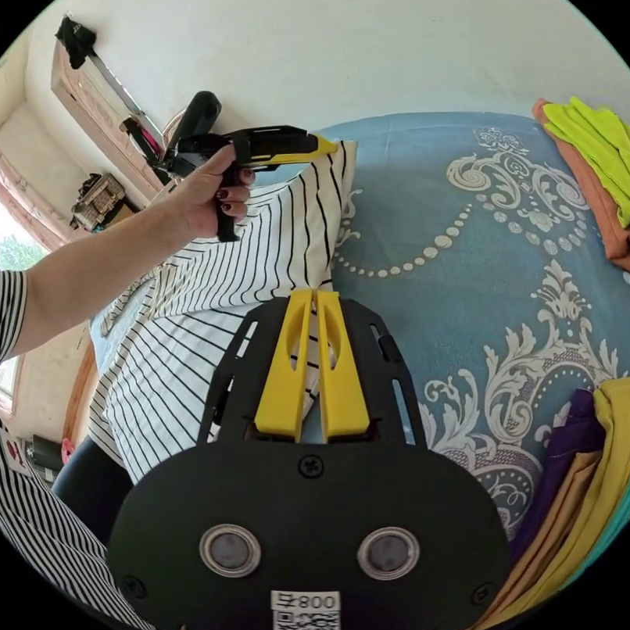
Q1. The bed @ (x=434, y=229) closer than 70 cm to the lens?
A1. Yes.

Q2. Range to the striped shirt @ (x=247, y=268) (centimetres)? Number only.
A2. 39.9

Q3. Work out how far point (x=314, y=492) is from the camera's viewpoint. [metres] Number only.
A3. 0.043

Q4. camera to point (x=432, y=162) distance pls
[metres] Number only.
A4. 0.335

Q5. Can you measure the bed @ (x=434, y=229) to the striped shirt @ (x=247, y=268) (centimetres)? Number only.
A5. 32.9

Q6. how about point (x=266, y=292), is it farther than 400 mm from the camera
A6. No.

